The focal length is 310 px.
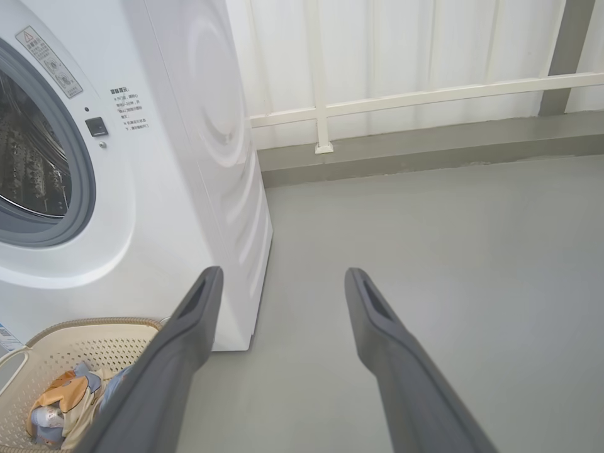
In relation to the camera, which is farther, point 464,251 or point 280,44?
point 280,44

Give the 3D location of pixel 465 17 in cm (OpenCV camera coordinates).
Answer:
(53.6, -68.8, 110.0)

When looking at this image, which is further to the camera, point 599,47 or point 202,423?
point 599,47

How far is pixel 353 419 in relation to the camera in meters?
0.484

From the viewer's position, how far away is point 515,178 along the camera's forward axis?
106.1 centimetres

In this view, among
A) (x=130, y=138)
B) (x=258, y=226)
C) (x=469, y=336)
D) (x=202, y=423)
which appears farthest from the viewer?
(x=258, y=226)

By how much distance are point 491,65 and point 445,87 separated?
15.1 centimetres

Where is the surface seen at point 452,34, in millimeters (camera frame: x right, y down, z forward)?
(506, -647, 1127)

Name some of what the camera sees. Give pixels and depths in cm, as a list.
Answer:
- white railing (439, 94): 120.4 cm

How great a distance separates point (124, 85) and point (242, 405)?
51.7 cm

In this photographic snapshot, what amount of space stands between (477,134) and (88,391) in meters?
1.408

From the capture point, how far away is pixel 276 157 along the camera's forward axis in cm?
133.7

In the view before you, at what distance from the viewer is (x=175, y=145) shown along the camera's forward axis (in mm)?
376

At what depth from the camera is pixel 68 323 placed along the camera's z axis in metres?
0.542

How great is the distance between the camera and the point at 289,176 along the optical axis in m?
1.245

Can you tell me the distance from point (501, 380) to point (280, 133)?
1155mm

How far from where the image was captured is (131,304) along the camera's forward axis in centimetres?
52.1

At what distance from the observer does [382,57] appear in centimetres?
118.9
